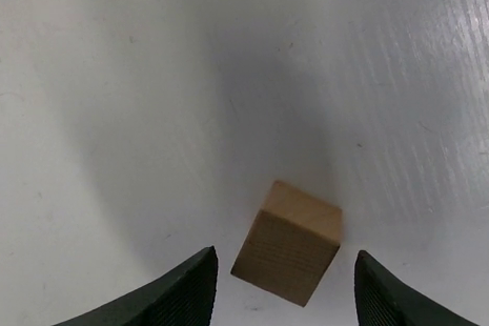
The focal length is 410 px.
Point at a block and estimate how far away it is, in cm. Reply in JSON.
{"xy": [291, 246], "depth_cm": 13.7}
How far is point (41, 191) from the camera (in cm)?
17.3
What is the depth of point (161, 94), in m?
0.15
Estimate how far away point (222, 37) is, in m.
0.14
